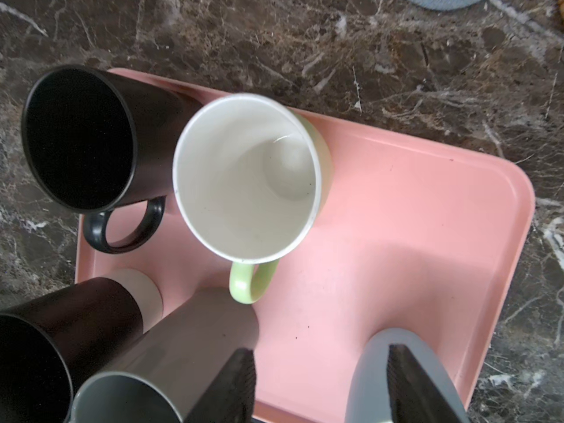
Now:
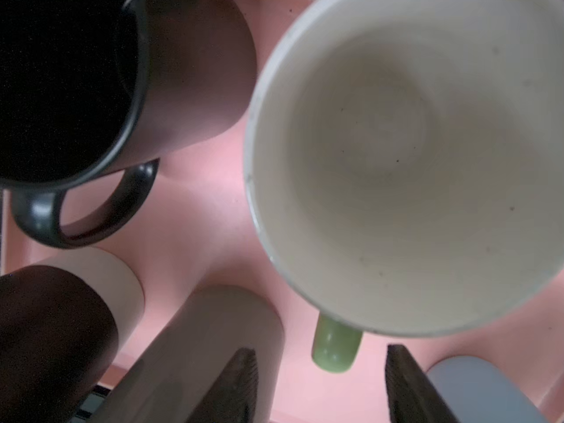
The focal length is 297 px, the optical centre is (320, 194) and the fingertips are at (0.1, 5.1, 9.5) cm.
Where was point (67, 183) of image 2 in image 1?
[105, 207]
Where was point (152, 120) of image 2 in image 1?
[148, 174]
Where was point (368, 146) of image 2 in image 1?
[286, 178]
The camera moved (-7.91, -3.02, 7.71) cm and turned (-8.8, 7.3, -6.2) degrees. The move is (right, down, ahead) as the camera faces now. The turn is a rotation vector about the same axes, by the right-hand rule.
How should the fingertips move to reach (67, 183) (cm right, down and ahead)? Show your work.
Same point in image 1: (105, 207)
Lens distortion: small
With the camera's turn undone = (105, 207) rotated by (8.8, -7.3, 6.2) degrees = (40, 132)
Parallax in y = 132 - 183 = -51 px
Pixels from centre = 132 - 194 = -62 px
Depth = (focal length × move down - pixels from centre × move ahead) / parallax = (297 × (-3.02) - (-62) × 7.71) / (-51) = (-896.94 - (-478.02)) / (-51) = -418.92 / (-51) = 8.2 cm
Right of the camera = (x - centre x) × depth / focal length = (67 - 320) × 8.2 / 297 = -7.0 cm
Down from the camera = (y - centre y) × depth / focal length = (183 - 194) × 8.2 / 297 = -0.3 cm
From the fingertips = (right, down, depth) - fingertips = (-7.0, -0.3, 8.2) - (0.1, 5.1, 9.5) = (-7.1, -5.4, -1.3) cm
Would closing now pinch that exact spot? no
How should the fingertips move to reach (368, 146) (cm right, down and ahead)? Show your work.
Same point in image 1: (286, 178)
Lens distortion: small
With the camera's turn undone = (286, 178) rotated by (8.8, -7.3, 6.2) degrees = (250, 125)
Parallax in x = 250 - 368 = -118 px
Pixels from centre = 250 - 320 = -70 px
Depth = (focal length × move right - pixels from centre × move ahead) / parallax = (297 × (-7.91) - (-70) × 7.71) / (-118) = (-2349.27 - (-539.7)) / (-118) = -1809.57 / (-118) = 15.3 cm
Right of the camera ≈ 2.5 cm
Down from the camera ≈ -2.3 cm
From the fingertips = (right, down, depth) - fingertips = (2.5, -2.3, 15.3) - (0.1, 5.1, 9.5) = (2.4, -7.4, 5.8) cm
Would closing now pinch that exact spot? no
